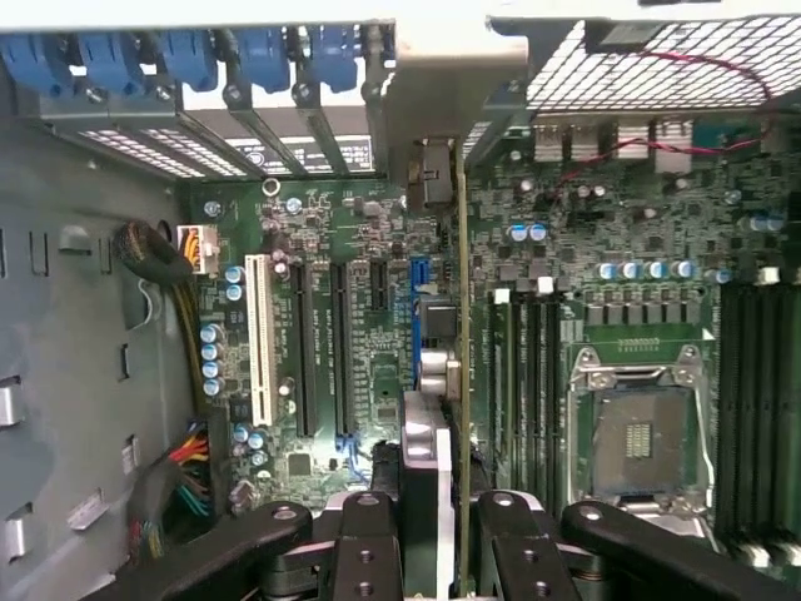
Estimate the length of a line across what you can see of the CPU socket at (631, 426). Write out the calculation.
Actual size ≈ 7.3 cm
Edges: (567, 426), (705, 426)
Apparent size = 705 − 567 = 138 px
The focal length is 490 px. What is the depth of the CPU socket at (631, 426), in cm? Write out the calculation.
Distance = focal length × actual size ÷ apparent size = 490 × 7.3 ÷ 138 = 25.9 cm
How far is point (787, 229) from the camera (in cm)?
25.7
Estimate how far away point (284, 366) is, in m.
0.26
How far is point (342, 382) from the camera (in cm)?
25.7
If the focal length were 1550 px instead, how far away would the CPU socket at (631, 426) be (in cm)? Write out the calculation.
Distance = focal length × actual size ÷ apparent size = 1550 × 7.3 ÷ 138 = 82.0 cm
